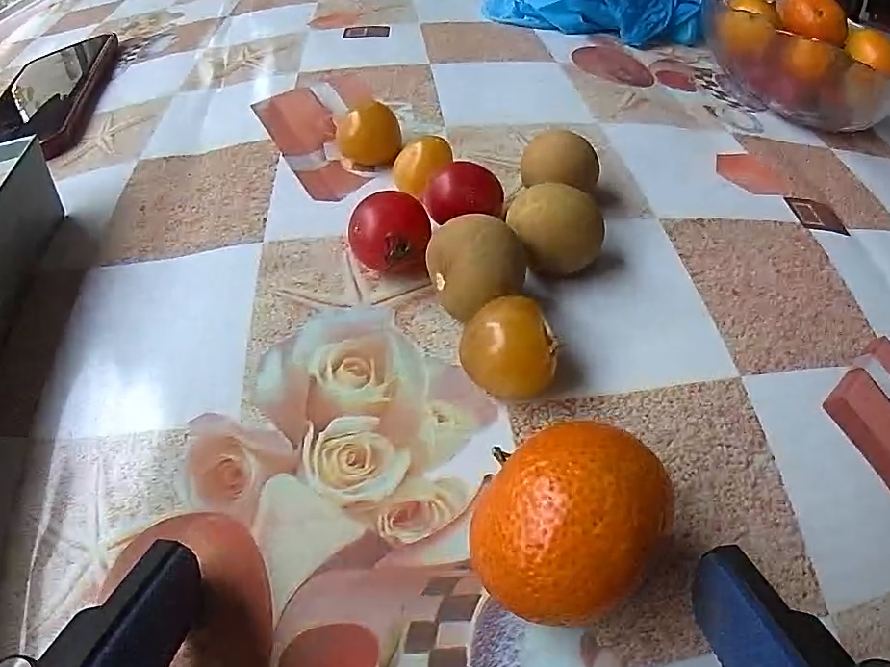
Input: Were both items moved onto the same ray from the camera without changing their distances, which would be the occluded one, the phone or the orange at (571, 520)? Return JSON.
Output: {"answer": "the phone"}
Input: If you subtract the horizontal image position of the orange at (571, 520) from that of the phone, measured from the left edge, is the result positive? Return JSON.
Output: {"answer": "no"}
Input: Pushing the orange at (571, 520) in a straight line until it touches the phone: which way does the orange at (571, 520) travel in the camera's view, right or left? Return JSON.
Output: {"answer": "left"}
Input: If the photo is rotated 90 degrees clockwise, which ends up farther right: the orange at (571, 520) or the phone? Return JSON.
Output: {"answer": "the phone"}
